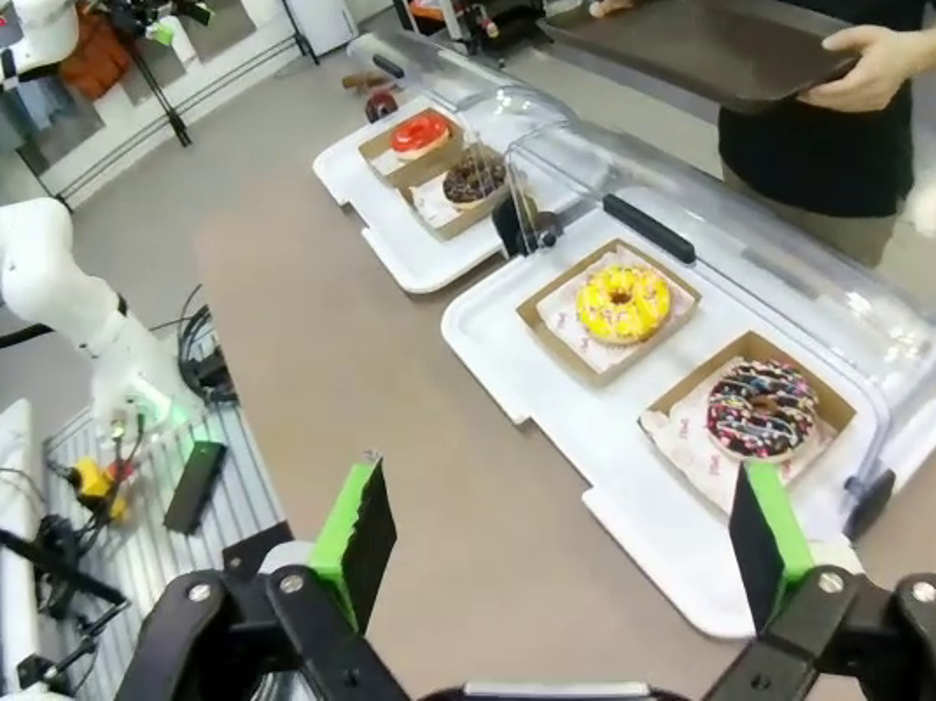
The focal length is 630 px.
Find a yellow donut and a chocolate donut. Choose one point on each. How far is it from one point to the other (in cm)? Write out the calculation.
Yellow donut: pixel (625, 299), depth ≈ 64.4 cm
Chocolate donut: pixel (761, 404), depth ≈ 51.1 cm
Offset across the image ≈ 13.4 cm
Depth offset = 64.4 − 51.1 = 13.3 cm
Straight-line distance = √(offset across the image² + depth offset²) = √(13.4² + 13.3²) = 18.9 cm
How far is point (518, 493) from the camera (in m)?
0.55
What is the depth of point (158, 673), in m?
0.07
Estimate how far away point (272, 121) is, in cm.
338.2
